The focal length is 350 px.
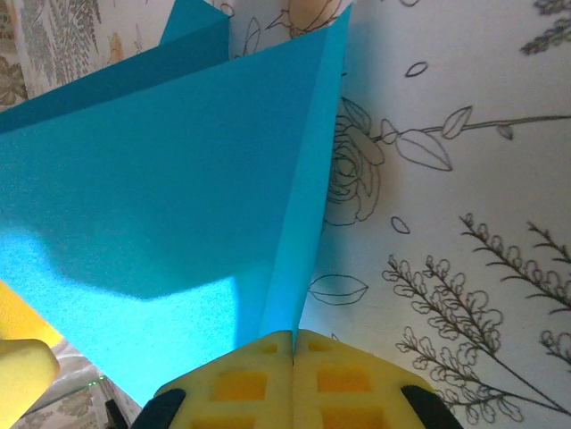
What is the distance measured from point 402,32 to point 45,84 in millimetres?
399

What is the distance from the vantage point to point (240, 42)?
99 mm

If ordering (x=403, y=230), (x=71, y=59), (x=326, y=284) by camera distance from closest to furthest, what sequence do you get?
(x=403, y=230) < (x=326, y=284) < (x=71, y=59)

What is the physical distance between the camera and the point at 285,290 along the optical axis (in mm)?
94

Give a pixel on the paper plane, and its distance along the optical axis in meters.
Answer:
(152, 197), 0.086 meters

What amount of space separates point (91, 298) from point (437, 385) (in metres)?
0.090

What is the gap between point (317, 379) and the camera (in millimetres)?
68

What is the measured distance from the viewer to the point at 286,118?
0.259 ft

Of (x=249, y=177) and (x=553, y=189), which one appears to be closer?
(x=553, y=189)

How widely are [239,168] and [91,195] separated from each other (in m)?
0.037

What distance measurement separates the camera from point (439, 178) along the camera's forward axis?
0.064m

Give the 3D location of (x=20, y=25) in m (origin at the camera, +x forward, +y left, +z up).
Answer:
(0.386, 0.300, 0.211)

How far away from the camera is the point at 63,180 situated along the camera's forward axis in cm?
8.3

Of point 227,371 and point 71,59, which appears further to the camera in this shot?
point 71,59

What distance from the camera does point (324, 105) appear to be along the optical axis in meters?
0.076

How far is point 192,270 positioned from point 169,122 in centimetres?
3.9

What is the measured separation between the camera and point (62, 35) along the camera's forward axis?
0.253 metres

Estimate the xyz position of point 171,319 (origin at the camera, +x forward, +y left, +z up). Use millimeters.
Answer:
(101, 34, -31)
